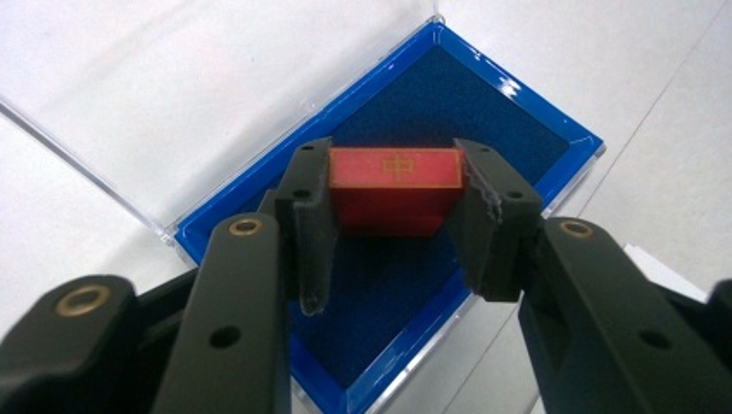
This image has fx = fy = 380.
Q1. distance camera the spot at pixel (12, 161)
(in inches) Digits only.
A1. 6

Q2. How much extra distance from the camera does the blue case at pixel (518, 130) have compared with the red block at pixel (392, 185), in inches? Digits only.
A2. 2

Q3. Which is more close to camera, the spot at pixel (485, 194) or the spot at pixel (667, 226)?
A3. spot at pixel (485, 194)

Q4. Figure out whether the spot at pixel (313, 399) or the spot at pixel (570, 235) is nearer the camera.
A4. spot at pixel (570, 235)

Q5. Is the spot at pixel (251, 54) or is the spot at pixel (425, 323) the farther one from the camera?
A5. spot at pixel (251, 54)

